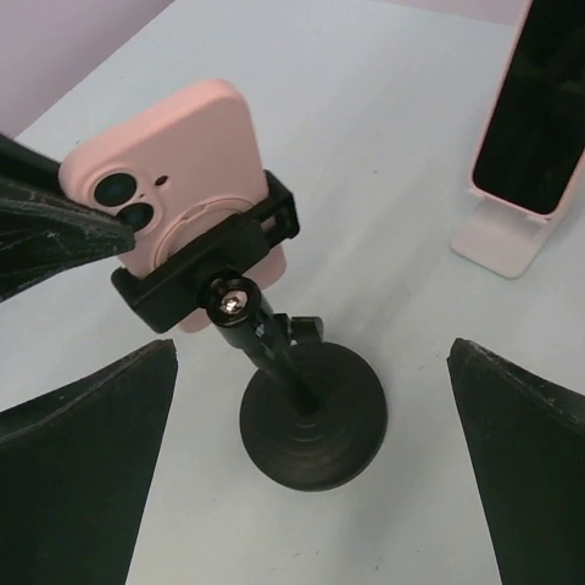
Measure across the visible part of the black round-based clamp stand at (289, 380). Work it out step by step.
True size ≈ 9.6 cm
Edges: (244, 393), (363, 360)
Apparent size = √((363 − 244)² + (393 − 360)²) = 123 px
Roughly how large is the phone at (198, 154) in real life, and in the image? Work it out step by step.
True size ≈ 6.5 cm
Edges: (109, 213), (252, 120)
Apparent size = √((252 − 109)² + (213 − 120)²) = 171 px
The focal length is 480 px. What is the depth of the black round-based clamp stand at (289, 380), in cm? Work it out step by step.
Distance = focal length × true size / apparent size = 480 × 9.6 / 123 = 37.5 cm
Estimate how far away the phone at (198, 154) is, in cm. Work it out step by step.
Distance = focal length × true size / apparent size = 480 × 6.5 / 171 = 18.2 cm
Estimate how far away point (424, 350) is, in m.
0.375
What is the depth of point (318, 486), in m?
0.335
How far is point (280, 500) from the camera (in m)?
0.341
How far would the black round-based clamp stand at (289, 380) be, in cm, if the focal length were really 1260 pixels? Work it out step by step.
Distance = focal length × true size / apparent size = 1260 × 9.6 / 123 = 98.3 cm
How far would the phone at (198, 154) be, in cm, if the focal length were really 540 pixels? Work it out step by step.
Distance = focal length × true size / apparent size = 540 × 6.5 / 171 = 20.5 cm
